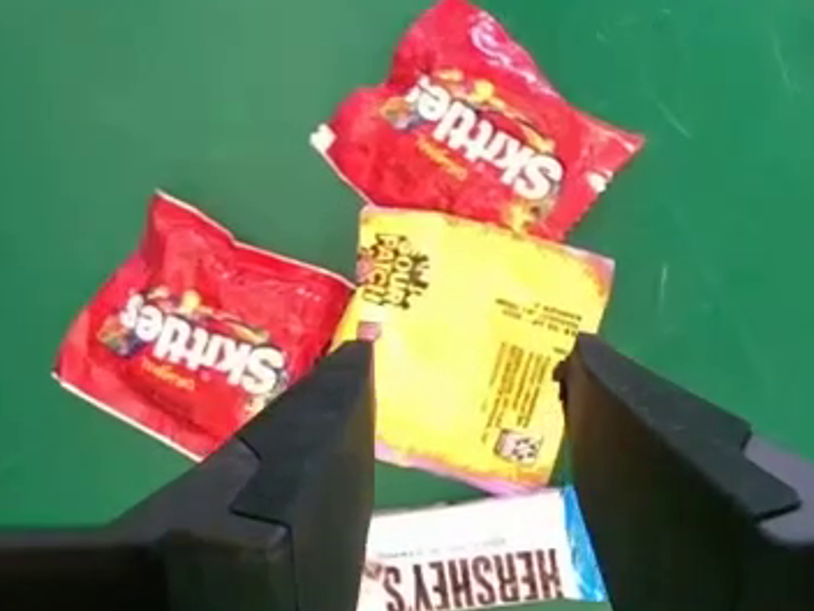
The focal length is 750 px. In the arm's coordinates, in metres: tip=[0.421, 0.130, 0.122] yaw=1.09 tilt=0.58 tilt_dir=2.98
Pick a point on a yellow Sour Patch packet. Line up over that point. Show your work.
Yellow Sour Patch packet: at (477, 299)
Spot straight below the gripper: (522, 378)
Offset right in the picture ≈ -0.012 m
Offset up in the picture ≈ 0.024 m
Picture right, in the arm's axes = (cos(yaw), sin(yaw)) = (cos(1.09), sin(1.09)) = (0.462, 0.887)
Picture up, in the arm's axes = (-sin(yaw), cos(yaw)) = (-0.887, 0.462)
Move = offset right · picture right + offset up · picture up = -0.012 · (0.462, 0.887) + 0.024 · (-0.887, 0.462) = (-0.027, 0.000) m
New position = tip + move = (0.421, 0.130) + (-0.027, 0.000) = (0.394, 0.130) m
Length of the move = √((-0.027)² + 0.000²) = 0.027 m
Already lined up (within 0.02 m)? 0.027 ≥ 0.02, so no
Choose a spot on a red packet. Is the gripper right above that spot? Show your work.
Red packet: at (204, 325)
Spot straight below the gripper: (522, 378)
Offset right in the picture ≈ -0.099 m
Offset up in the picture ≈ 0.016 m
Picture right, in the arm's axes = (cos(yaw), sin(yaw)) = (cos(1.09), sin(1.09)) = (0.462, 0.887)
Picture up, in the arm's axes = (-sin(yaw), cos(yaw)) = (-0.887, 0.462)
Move = offset right · picture right + offset up · picture up = -0.099 · (0.462, 0.887) + 0.016 · (-0.887, 0.462) = (-0.060, -0.080) m
New position = tip + move = (0.421, 0.130) + (-0.060, -0.080) = (0.361, 0.050) m
Length of the move = √((-0.060)² + (-0.080)²) = 0.100 m
Lined up (within 0.02 m)? 0.100 ≥ 0.02, so no
